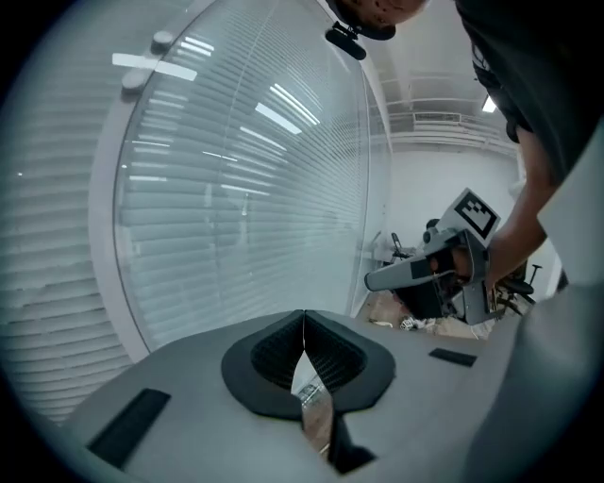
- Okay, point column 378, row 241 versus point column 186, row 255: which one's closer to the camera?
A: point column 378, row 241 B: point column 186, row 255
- B: point column 186, row 255
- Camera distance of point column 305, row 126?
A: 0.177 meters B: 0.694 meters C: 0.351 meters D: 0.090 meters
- C: 0.351 meters
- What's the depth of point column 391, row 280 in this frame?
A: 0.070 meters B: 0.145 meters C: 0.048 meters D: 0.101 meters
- B: 0.145 meters
